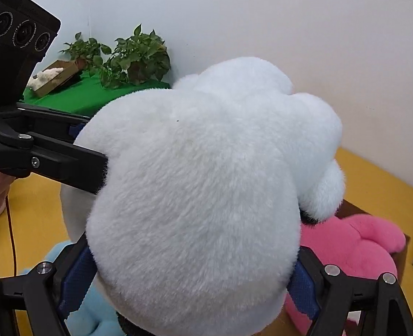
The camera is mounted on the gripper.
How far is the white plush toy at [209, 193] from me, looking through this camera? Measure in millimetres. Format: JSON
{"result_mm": 82}
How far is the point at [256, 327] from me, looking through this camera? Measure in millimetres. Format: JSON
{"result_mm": 94}
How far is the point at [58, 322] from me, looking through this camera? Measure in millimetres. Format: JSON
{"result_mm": 43}
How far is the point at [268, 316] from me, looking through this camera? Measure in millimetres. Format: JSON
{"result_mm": 95}
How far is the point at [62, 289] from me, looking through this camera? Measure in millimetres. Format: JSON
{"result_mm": 59}
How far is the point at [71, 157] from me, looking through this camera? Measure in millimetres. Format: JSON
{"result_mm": 85}
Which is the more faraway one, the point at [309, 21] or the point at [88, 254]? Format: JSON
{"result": "point at [309, 21]"}
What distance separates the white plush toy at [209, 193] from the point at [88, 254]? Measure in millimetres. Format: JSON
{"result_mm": 59}
